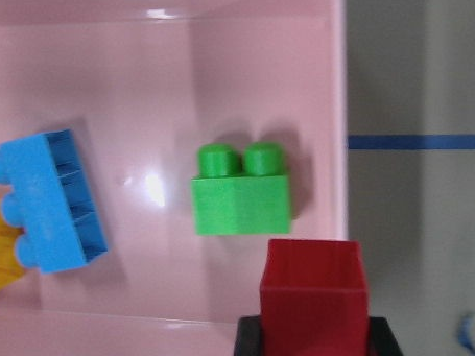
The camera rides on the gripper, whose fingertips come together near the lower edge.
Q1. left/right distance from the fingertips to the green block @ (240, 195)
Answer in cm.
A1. Just about 3.5 centimeters to the left.

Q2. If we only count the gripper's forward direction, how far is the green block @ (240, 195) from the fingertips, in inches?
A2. Approximately 5.6 inches.

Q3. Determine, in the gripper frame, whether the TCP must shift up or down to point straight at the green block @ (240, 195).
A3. Move up.

